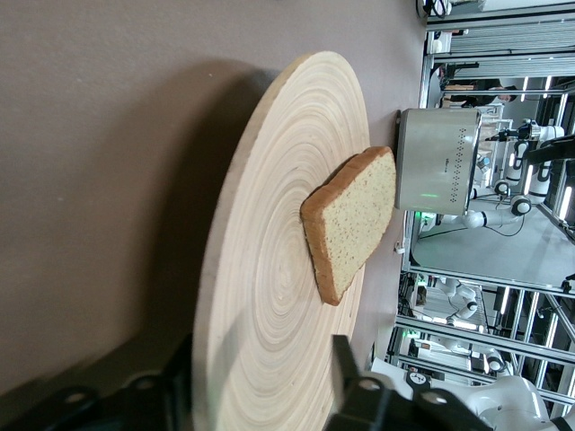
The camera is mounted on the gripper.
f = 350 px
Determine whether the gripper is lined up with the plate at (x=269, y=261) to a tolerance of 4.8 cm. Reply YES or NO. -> YES
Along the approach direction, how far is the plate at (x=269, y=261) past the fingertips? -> Around 4.7 cm to go.
